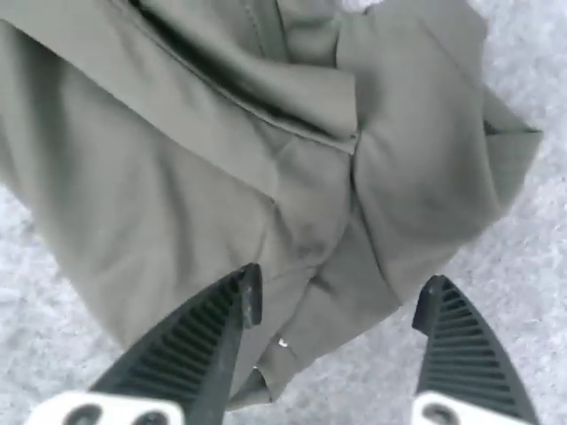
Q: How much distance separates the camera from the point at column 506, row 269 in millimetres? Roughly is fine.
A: I'd say 212 mm.
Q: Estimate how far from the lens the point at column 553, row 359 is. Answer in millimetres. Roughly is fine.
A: Roughly 233 mm.
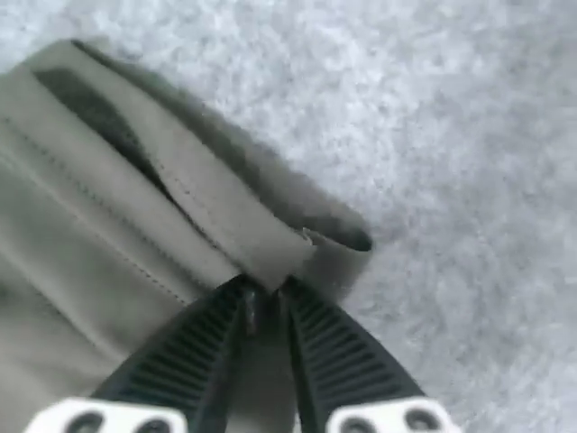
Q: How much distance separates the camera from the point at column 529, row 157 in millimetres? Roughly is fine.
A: I'd say 130 mm.
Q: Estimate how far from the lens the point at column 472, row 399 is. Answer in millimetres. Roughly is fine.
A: Roughly 156 mm.
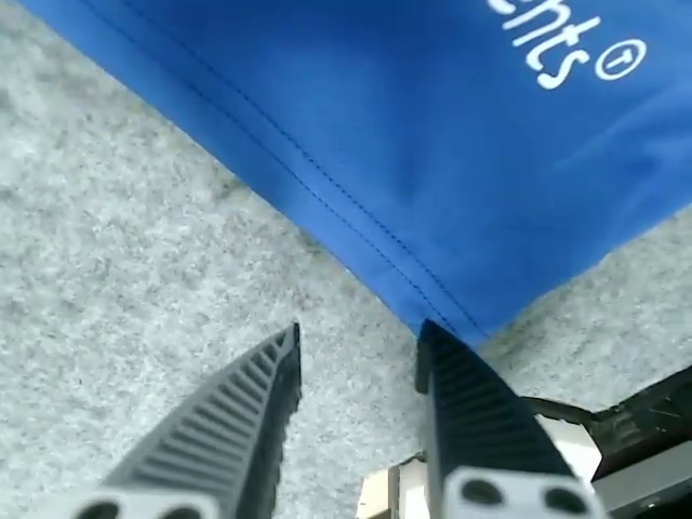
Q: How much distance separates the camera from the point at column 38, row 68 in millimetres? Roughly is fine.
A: I'd say 114 mm.
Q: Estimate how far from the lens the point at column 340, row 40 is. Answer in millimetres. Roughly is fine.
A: Roughly 118 mm.
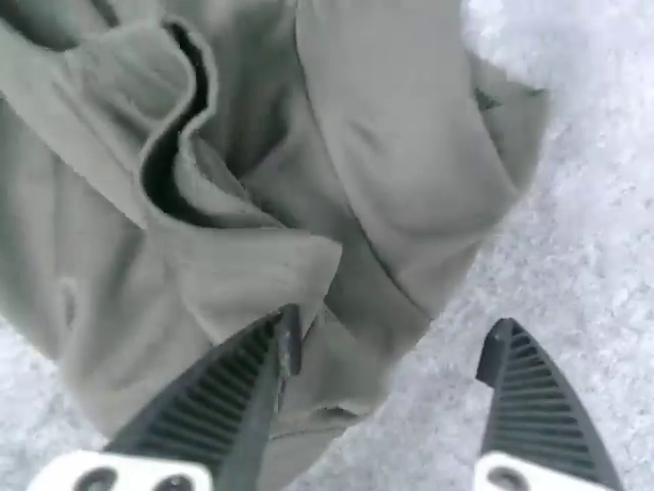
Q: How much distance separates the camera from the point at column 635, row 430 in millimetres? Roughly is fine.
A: I'd say 238 mm.
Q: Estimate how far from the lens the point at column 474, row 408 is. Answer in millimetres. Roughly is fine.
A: Roughly 216 mm.
